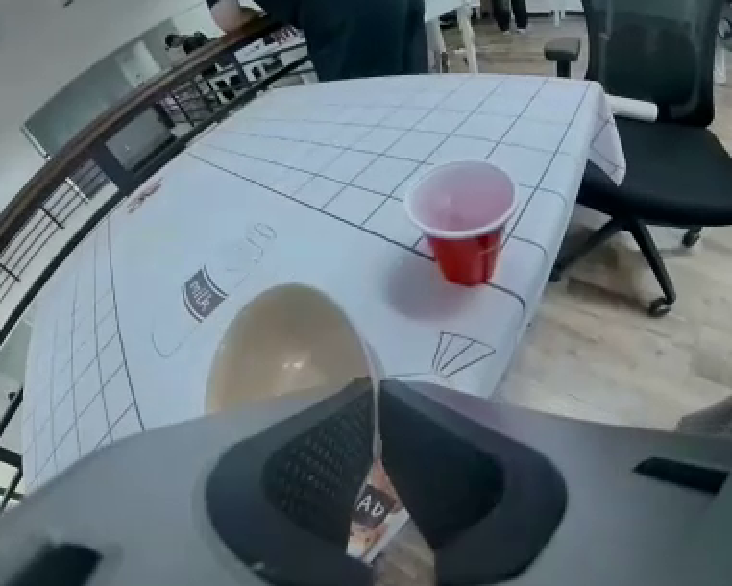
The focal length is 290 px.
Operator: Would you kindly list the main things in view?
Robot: A red cup, a cream-coloured bowl, a table with a white drawn-on covering, a black office chair, a railing, a person in dark clothing and the gripper are in view.
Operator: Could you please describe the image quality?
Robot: Slightly soft, with wide-angle distortion.
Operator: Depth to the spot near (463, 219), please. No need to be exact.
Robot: ~207 mm
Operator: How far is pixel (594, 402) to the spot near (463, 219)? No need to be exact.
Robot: ~875 mm
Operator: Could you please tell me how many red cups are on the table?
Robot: One red cup.
